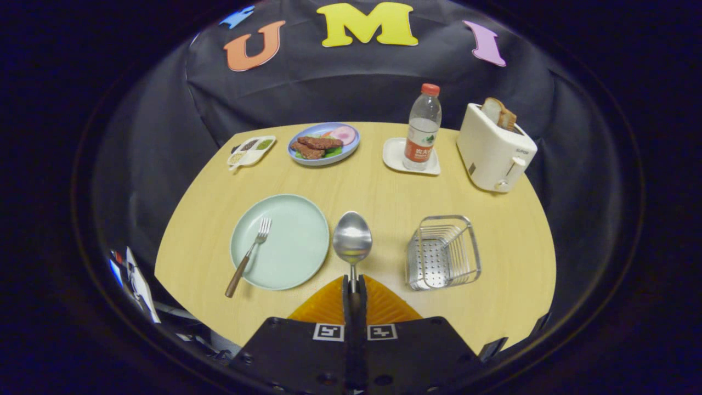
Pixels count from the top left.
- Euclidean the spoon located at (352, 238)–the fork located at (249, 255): 233 mm
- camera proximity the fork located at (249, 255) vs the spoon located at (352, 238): the spoon
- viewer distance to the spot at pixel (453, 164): 404 mm
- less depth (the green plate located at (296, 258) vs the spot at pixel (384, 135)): the green plate located at (296, 258)
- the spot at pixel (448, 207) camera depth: 329 mm
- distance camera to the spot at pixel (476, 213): 310 mm
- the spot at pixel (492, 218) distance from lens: 296 mm
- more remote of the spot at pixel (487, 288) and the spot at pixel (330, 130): the spot at pixel (330, 130)
